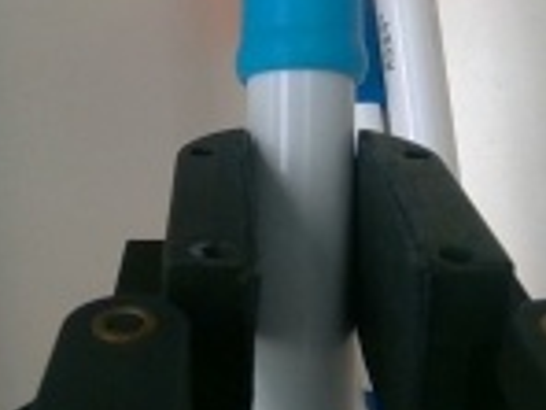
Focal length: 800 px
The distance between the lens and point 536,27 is 23.4 cm.
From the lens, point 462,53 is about 24.1 cm away.
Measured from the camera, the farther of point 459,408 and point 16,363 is point 16,363.
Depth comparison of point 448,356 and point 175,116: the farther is point 175,116.
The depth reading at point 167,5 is 19.6 cm.
